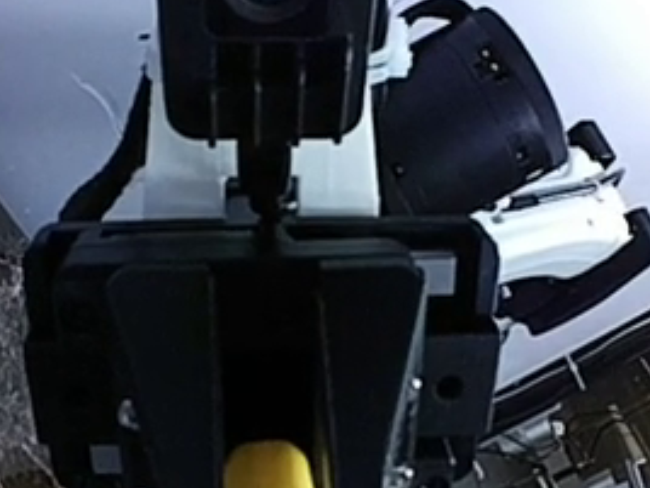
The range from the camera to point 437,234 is 18 cm.
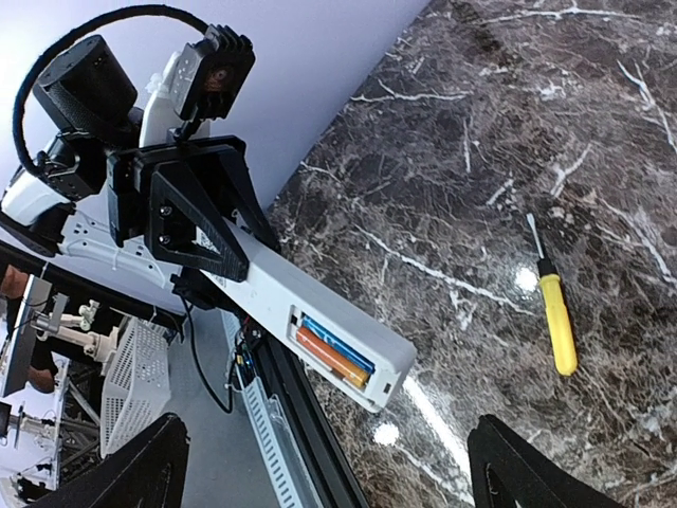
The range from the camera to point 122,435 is 68 cm.
